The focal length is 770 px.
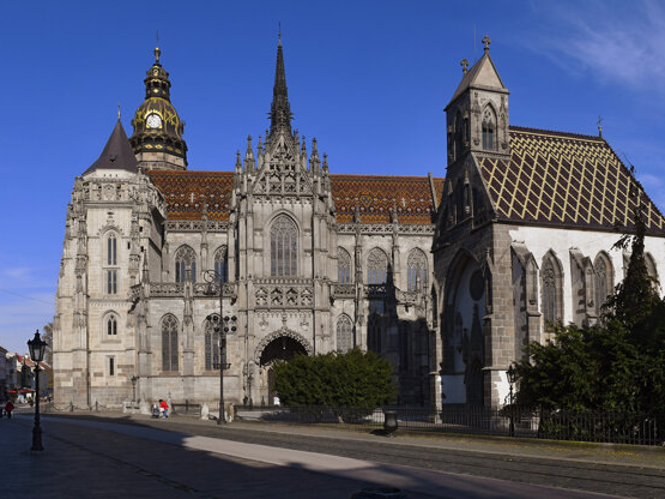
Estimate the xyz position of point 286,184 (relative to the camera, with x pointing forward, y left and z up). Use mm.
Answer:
(60936, 3603, 5169)

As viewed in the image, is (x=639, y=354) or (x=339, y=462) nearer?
(x=339, y=462)

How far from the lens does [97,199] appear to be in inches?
2627

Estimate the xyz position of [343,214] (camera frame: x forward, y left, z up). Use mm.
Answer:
(72182, -1013, 3316)

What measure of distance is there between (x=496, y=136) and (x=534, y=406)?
58.7ft

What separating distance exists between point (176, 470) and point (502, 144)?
2847 cm

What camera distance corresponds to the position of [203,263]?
6722cm

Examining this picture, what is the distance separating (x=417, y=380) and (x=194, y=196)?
27773 millimetres

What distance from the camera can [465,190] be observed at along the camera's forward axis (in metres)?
39.7

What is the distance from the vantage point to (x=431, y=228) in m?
70.7

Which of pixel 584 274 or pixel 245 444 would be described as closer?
pixel 245 444

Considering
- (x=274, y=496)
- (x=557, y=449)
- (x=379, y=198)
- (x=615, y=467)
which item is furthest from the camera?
(x=379, y=198)

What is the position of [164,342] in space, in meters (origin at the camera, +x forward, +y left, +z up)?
(58.63, 12.76, -7.06)

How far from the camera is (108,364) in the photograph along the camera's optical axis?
6459cm

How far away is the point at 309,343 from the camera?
57.9 meters

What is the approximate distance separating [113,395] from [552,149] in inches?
1624

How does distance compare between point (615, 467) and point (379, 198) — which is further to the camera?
point (379, 198)

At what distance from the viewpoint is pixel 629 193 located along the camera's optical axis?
41.9 metres

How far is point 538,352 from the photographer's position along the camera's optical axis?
27.2 m

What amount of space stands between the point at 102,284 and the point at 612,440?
165ft

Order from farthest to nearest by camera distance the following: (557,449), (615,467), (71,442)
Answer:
(71,442), (557,449), (615,467)

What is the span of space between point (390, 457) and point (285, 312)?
38.0 metres

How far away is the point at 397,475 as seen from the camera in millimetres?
16396
